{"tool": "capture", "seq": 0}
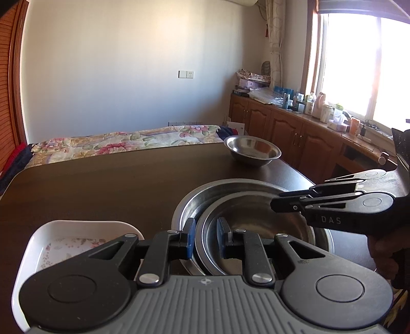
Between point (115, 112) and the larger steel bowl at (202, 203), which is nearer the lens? larger steel bowl at (202, 203)
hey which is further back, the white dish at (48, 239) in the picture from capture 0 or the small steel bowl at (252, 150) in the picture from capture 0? small steel bowl
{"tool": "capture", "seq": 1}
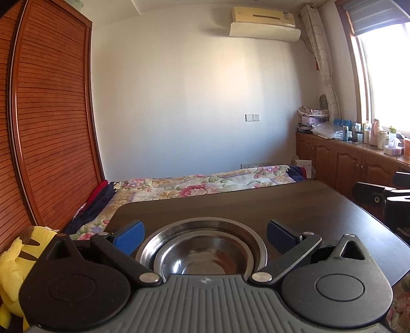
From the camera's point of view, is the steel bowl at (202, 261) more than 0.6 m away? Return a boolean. False
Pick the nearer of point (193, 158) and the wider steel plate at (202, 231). wider steel plate at (202, 231)
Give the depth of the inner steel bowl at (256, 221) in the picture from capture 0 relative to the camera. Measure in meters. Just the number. 0.21
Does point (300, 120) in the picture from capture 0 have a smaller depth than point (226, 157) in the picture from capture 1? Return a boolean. True
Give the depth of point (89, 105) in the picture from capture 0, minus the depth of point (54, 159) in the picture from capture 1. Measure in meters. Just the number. 0.88
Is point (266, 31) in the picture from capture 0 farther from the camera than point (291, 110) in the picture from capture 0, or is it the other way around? point (266, 31) in the picture from capture 0
